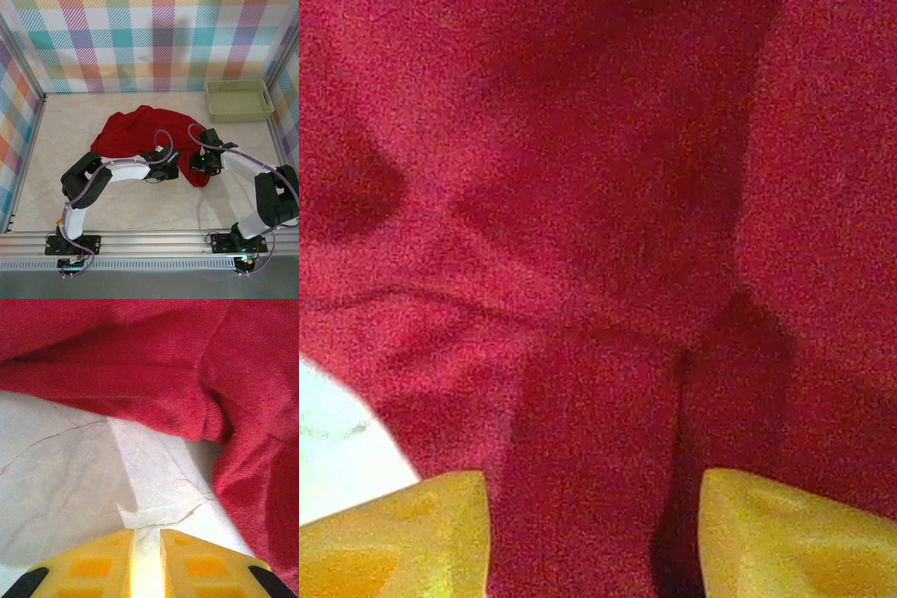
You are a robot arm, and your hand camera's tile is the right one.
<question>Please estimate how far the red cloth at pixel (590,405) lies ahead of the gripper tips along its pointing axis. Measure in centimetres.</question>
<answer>2.9 centimetres.</answer>
